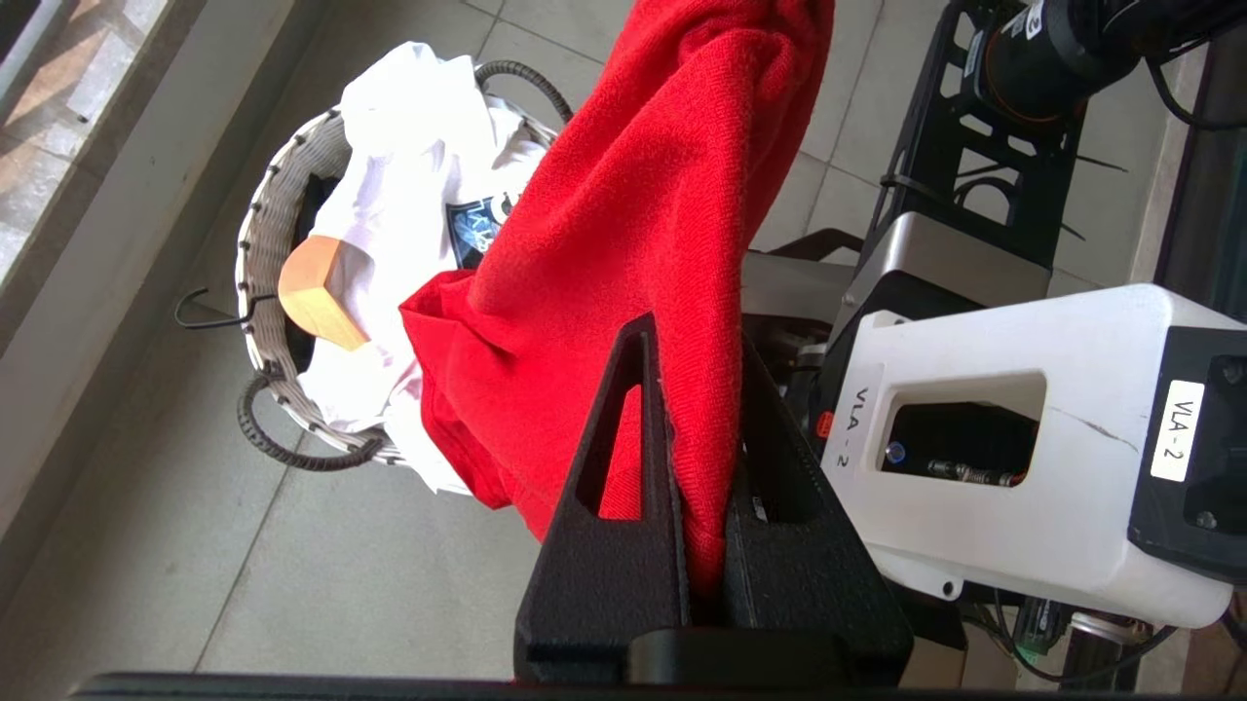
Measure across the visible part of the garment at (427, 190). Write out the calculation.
True size ~ 37.8 cm
Edge pixels: (373, 425), (459, 58)
Size in pixels = sqrt((459 - 373)**2 + (425 - 58)**2) = 377 px
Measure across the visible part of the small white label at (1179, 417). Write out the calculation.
True size ~ 4.1 cm
Edge pixels: (1166, 479), (1188, 381)
Size in pixels = sqrt((1188 - 1166)**2 + (479 - 381)**2) = 100 px
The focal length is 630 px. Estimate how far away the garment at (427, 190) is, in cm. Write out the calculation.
Distance = focal length * true size / size in pixels = 630 * 37.8 / 377 = 63.2 cm
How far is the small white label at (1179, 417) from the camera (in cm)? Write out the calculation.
Distance = focal length * true size / size in pixels = 630 * 4.1 / 100 = 25.8 cm
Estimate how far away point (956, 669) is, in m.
0.468
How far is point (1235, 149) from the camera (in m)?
1.183
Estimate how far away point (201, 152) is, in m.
0.853
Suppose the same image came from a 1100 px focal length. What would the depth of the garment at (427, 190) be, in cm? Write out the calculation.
Distance = focal length * true size / size in pixels = 1100 * 37.8 / 377 = 110.3 cm
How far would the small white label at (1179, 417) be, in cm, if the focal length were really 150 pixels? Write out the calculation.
Distance = focal length * true size / size in pixels = 150 * 4.1 / 100 = 6.2 cm
